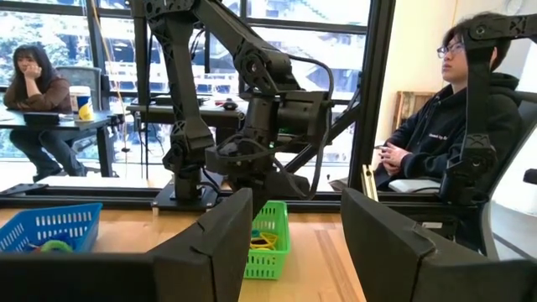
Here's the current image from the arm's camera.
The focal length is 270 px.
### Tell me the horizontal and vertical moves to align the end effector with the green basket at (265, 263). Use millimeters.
left: 18, down: 210

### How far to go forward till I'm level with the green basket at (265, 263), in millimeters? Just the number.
197

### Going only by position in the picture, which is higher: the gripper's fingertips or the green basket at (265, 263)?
the gripper's fingertips

